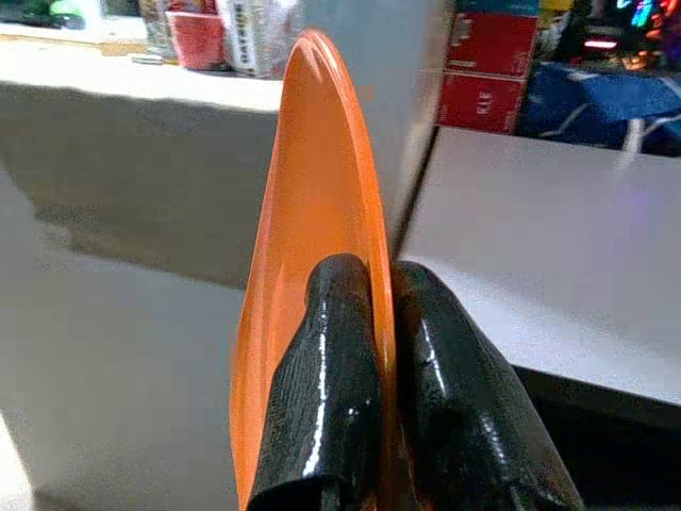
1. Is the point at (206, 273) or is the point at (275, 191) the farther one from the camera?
The point at (206, 273)
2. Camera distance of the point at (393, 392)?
Approx. 2.6 in
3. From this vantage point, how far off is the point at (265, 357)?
Approx. 8.0 in
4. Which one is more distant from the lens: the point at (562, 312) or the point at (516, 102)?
The point at (516, 102)
